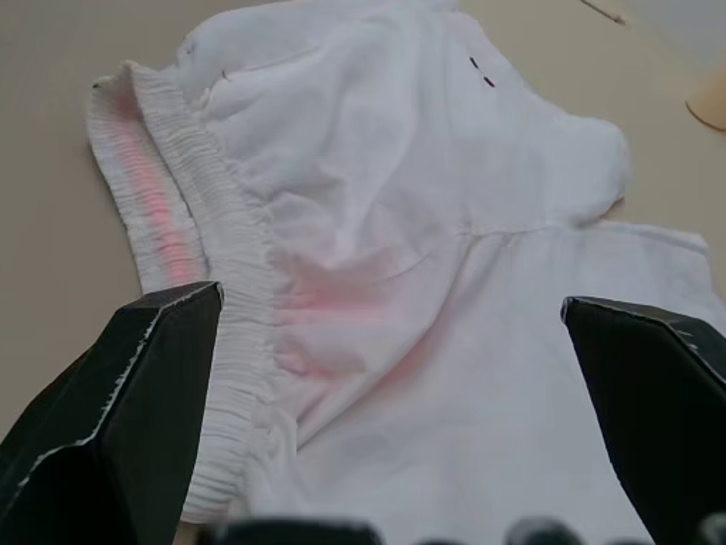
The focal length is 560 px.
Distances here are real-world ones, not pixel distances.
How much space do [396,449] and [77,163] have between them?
0.198 metres

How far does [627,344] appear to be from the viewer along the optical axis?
0.081 metres

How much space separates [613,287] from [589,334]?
0.286 metres

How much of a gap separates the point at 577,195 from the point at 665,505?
1.146 ft

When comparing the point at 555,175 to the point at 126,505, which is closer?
the point at 126,505

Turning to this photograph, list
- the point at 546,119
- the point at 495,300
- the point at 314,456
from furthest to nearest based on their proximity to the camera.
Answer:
1. the point at 546,119
2. the point at 495,300
3. the point at 314,456

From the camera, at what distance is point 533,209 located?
0.363m

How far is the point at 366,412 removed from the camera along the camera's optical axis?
0.231 metres

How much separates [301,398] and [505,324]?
0.399ft

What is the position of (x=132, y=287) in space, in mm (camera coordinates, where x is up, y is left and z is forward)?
(-6, 97, 235)

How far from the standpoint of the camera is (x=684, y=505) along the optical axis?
0.226 ft

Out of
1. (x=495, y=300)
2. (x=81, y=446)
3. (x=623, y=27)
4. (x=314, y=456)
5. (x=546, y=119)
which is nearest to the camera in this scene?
(x=81, y=446)

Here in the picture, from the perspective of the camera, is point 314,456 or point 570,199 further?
point 570,199

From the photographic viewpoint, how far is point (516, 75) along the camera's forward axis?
1.521 feet

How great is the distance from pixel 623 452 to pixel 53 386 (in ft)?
0.253

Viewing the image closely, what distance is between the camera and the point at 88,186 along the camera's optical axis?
10.18 inches

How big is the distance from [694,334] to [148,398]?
0.224 ft

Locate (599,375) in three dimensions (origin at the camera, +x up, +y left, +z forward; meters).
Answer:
(-0.017, -0.038, 0.090)

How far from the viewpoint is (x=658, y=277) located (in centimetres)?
38.5

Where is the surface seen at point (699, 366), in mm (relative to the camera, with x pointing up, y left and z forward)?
(-11, -40, 67)

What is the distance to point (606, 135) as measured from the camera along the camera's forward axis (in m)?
0.436

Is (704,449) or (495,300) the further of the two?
(495,300)

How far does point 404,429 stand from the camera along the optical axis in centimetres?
23.2
